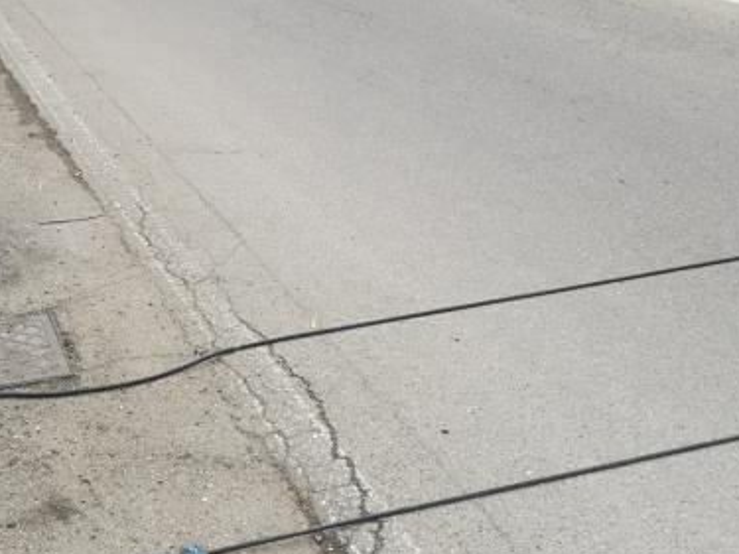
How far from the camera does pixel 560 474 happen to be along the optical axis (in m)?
3.71

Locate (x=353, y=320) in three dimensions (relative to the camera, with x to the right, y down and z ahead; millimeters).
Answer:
(-64, 164, 4711)

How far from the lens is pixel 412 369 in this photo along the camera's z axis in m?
4.34

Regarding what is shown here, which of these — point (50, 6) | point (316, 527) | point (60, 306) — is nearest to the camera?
point (316, 527)

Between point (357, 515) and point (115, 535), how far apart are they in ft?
2.24

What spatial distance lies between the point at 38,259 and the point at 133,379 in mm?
1263

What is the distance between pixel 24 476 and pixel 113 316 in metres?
1.20

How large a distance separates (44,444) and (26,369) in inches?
21.2

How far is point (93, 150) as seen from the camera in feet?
22.2

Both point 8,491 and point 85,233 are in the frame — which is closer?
point 8,491

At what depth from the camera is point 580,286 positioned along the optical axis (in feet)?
16.4

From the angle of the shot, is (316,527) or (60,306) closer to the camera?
(316,527)

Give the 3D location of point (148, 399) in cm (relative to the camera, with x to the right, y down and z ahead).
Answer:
(-74, 41, 410)

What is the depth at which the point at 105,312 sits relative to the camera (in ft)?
15.6

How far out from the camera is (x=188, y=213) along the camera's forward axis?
582 cm

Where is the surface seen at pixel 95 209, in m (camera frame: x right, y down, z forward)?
(-1.33, -0.32, 5.85)

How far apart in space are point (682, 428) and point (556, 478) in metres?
0.53

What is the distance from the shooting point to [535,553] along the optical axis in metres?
3.37

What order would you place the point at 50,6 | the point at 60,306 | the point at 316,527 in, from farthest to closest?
the point at 50,6 → the point at 60,306 → the point at 316,527

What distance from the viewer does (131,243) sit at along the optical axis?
17.9 ft

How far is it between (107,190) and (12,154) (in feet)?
2.76

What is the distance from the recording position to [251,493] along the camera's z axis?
11.8 feet
